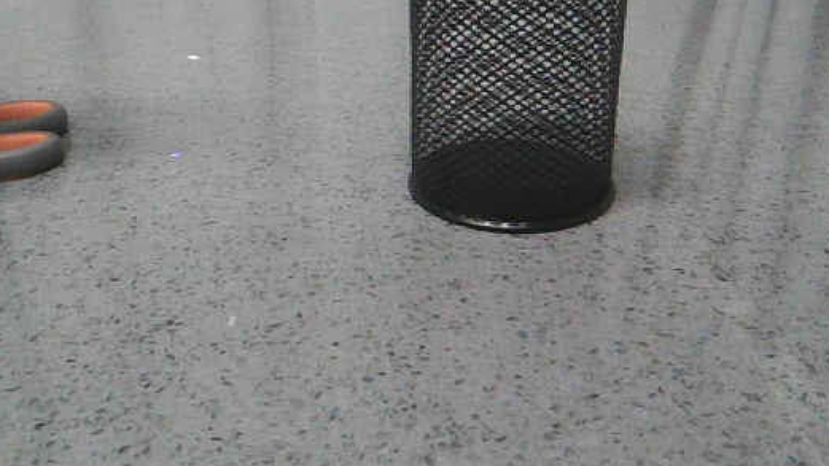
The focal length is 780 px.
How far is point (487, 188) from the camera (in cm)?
27.7
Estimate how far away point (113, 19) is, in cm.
72.1
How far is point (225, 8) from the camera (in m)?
0.68
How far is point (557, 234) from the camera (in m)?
0.28
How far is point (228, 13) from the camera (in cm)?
68.0
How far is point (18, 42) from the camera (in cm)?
68.6
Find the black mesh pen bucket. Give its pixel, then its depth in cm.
(517, 88), 26.0 cm
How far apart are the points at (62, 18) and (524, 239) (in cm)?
55.6
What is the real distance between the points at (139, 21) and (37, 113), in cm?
36.5
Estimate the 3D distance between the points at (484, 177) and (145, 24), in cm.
54.1
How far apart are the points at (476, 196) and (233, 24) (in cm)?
46.3
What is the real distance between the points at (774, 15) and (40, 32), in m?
0.66
